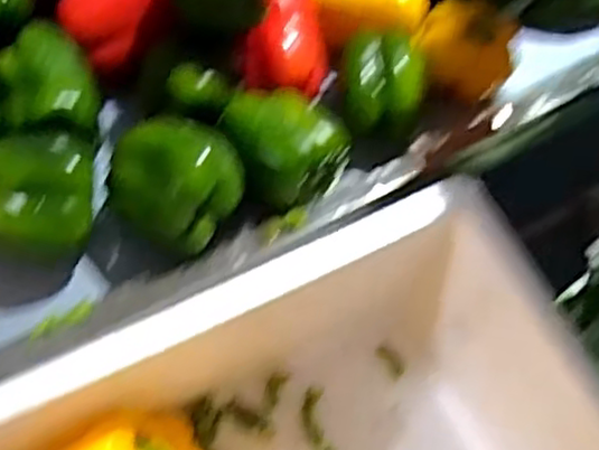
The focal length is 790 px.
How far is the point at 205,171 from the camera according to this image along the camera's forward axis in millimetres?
545

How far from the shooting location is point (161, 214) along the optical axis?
0.54 m

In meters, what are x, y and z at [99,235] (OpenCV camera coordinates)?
(-0.166, 0.009, 0.646)

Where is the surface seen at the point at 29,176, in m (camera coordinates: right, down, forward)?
(-0.184, -0.033, 0.527)

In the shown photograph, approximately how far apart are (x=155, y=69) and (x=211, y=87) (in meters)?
0.04

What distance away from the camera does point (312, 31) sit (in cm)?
62.4

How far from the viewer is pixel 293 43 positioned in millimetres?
615

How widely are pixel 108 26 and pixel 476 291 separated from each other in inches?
13.75

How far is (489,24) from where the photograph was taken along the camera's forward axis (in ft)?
2.09

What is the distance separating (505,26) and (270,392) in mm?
373

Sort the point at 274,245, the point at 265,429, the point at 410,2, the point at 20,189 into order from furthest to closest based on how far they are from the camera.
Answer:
the point at 265,429, the point at 410,2, the point at 274,245, the point at 20,189

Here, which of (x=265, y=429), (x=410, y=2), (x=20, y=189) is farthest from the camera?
(x=265, y=429)

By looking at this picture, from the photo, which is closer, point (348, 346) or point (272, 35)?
point (272, 35)

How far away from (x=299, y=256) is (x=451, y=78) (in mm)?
204

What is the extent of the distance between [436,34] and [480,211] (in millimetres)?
164

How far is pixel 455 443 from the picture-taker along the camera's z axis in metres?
0.70

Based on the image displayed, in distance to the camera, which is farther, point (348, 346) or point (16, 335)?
point (348, 346)

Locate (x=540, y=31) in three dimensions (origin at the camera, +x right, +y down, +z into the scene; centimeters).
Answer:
(21.5, -17.3, 72.5)

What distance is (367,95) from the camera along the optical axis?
0.61m

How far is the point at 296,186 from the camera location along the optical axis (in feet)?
1.90

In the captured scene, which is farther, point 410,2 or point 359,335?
point 359,335

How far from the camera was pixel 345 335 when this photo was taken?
2.486ft

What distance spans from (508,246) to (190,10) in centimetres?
28.1
